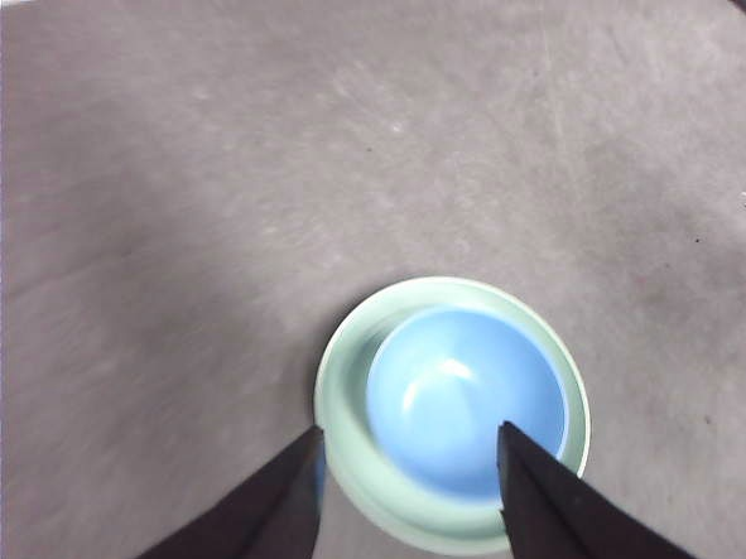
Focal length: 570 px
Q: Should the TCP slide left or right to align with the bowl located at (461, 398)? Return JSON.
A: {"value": "right"}
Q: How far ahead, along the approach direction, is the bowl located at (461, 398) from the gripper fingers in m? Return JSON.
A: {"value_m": 0.275}
